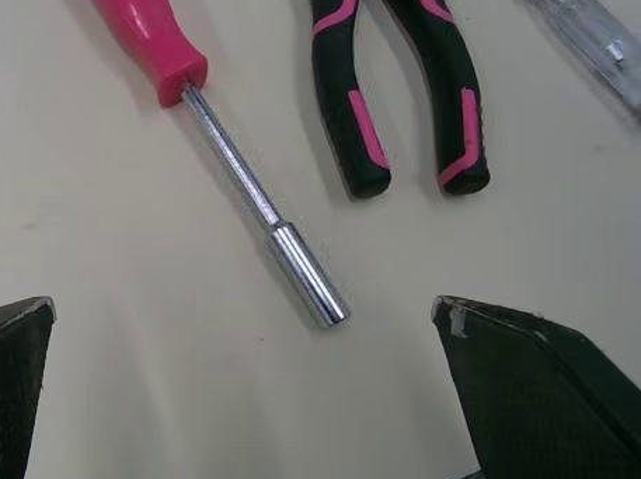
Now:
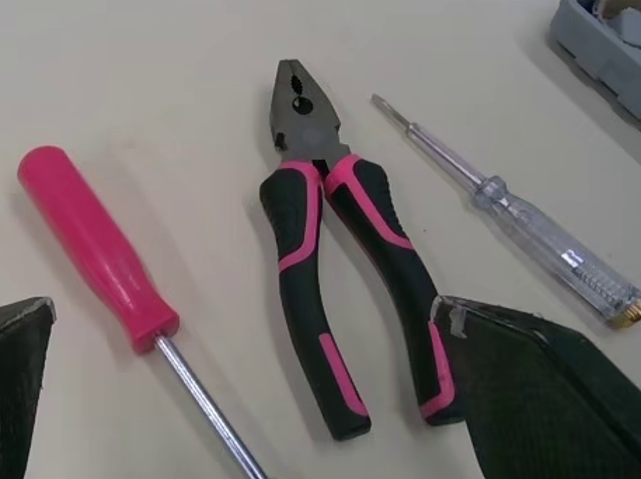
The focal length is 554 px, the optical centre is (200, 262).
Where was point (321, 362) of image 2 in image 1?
[348, 117]
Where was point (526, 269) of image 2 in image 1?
[567, 64]
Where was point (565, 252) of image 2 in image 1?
[613, 43]
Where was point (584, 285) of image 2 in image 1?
[624, 79]
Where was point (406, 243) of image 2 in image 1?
[447, 16]
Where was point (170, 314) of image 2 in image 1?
[198, 57]
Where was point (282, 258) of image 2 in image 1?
[317, 21]
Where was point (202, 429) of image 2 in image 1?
[221, 179]
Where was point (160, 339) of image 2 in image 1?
[187, 87]
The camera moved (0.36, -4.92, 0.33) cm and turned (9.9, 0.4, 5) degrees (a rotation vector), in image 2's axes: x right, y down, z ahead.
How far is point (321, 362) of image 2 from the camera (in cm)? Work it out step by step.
In image 1: (348, 117)
Lens distortion: small
With the camera's turn undone = (348, 117) rotated by (-9.9, -0.4, -5) degrees = (331, 204)
Disparity in y = 204 - 362 = -158 px
Pixels from centre = 204 - 262 = -58 px
Depth = (focal length × move down - pixels from centre × move ahead) / disparity = (554 × (-4.92) - (-58) × 0.33) / (-158) = (-2725.68 - (-19.14)) / (-158) = -2706.54 / (-158) = 17.1 cm
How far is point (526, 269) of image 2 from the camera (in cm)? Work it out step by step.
In image 1: (567, 64)
Lens distortion: small
With the camera's turn undone = (567, 64) rotated by (-9.9, -0.4, -5) degrees = (530, 138)
Disparity in y = 138 - 269 = -131 px
Pixels from centre = 138 - 262 = -124 px
Depth = (focal length × move down - pixels from centre × move ahead) / disparity = (554 × (-4.92) - (-124) × 0.33) / (-131) = (-2725.68 - (-40.92)) / (-131) = -2684.76 / (-131) = 20.5 cm
